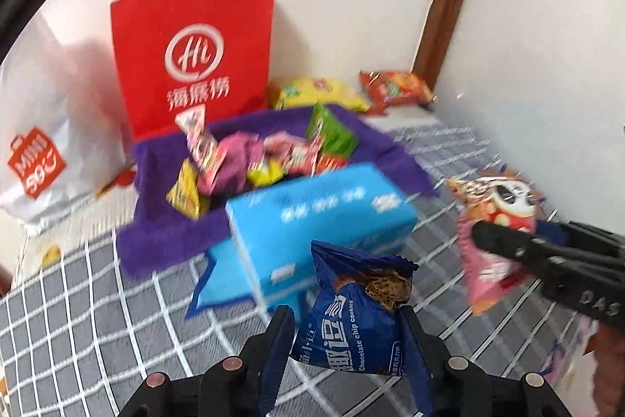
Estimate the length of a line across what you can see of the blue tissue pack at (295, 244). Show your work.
True size ≈ 9.5 cm
Opposite edges: (277, 184), (309, 288)
Apparent size = √((309 − 277)² + (288 − 184)²) = 109 px
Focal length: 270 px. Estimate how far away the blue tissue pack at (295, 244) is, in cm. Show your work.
Distance = focal length × true size ÷ apparent size = 270 × 9.5 ÷ 109 = 23.5 cm
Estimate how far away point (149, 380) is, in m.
0.060
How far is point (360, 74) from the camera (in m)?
0.552
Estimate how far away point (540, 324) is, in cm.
23.8
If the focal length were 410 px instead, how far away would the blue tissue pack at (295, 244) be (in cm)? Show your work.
Distance = focal length × true size ÷ apparent size = 410 × 9.5 ÷ 109 = 35.7 cm
